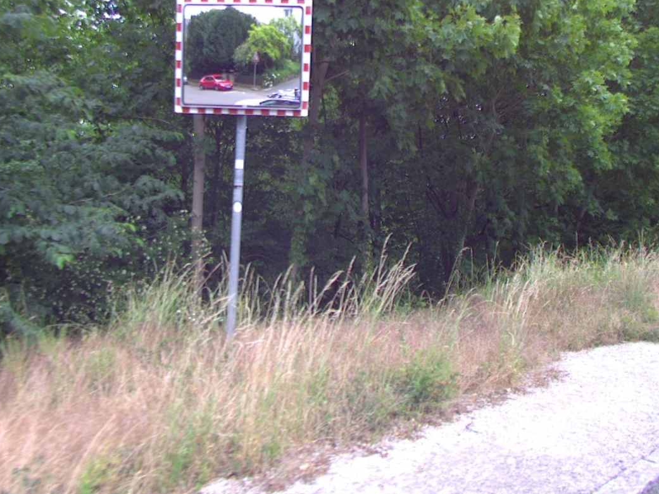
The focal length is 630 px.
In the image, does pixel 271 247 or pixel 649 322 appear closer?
pixel 649 322

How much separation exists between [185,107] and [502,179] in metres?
8.29

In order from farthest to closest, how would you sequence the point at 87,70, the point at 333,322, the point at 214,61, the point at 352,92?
the point at 333,322
the point at 87,70
the point at 352,92
the point at 214,61

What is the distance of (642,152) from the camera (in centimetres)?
1523

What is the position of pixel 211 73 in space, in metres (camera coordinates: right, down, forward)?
(-1.00, -1.41, 5.15)

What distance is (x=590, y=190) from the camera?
15.9m

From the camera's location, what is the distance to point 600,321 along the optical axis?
792 cm

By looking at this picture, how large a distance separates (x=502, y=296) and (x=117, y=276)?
208 inches

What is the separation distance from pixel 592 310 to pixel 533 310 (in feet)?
2.53

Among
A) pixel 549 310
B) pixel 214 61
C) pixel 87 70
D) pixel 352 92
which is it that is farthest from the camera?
pixel 87 70

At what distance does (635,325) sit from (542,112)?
15.7ft

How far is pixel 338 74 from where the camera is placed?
359 inches

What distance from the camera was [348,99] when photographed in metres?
9.25

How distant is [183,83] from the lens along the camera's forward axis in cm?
510

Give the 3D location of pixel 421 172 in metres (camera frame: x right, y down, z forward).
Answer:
(2.24, -1.77, 15.76)

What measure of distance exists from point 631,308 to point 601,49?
5404 mm

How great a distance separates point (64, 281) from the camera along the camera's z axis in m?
7.89

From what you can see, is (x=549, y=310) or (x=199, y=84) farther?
(x=549, y=310)

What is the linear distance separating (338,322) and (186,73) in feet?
40.8

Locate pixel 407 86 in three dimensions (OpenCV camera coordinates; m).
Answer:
(0.92, -1.86, 7.61)

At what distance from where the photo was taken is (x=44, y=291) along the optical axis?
7.66 meters

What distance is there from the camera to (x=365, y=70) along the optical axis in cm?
747

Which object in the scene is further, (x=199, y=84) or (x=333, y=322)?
(x=333, y=322)
